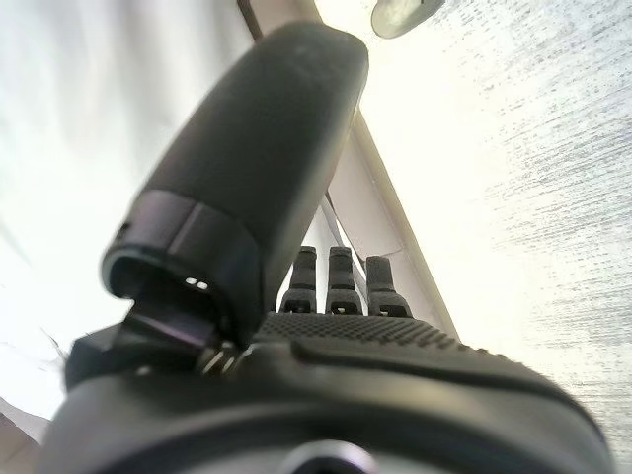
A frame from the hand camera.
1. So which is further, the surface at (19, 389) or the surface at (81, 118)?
The surface at (19, 389)
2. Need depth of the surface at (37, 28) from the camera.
13.6in
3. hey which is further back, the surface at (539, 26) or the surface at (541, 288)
The surface at (541, 288)
